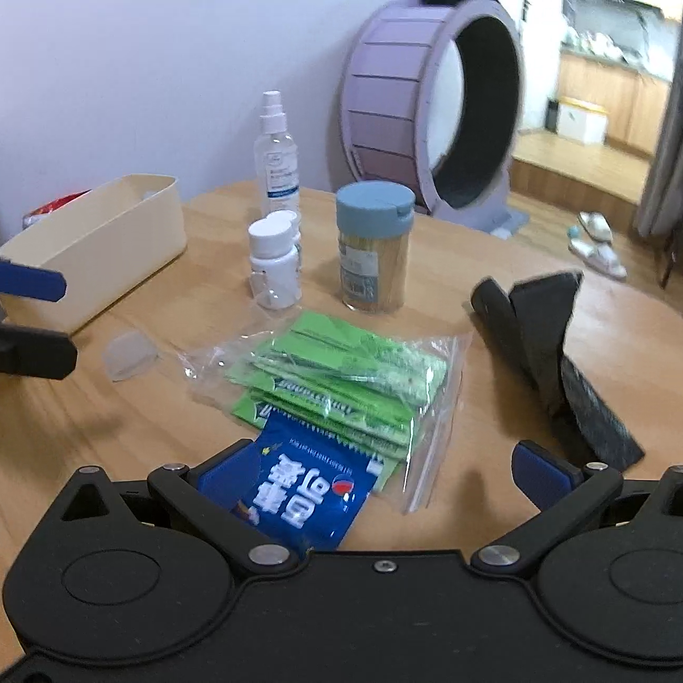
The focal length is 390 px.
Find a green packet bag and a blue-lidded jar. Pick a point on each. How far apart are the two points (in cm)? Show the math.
Green packet bag: pixel (250, 409), depth ≈ 20.5 cm
Blue-lidded jar: pixel (375, 214), depth ≈ 21.9 cm
Gap in the image plane ≈ 13.0 cm
Depth gap = 21.9 - 20.5 = 1.4 cm
Total distance = √(gap in the image plane² + depth gap²) = √(13.0² + 1.4²) = 13.1 cm
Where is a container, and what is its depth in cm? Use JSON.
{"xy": [110, 238], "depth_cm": 24.6}
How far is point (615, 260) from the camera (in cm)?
130.5
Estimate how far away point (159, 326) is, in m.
0.26
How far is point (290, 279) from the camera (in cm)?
26.1
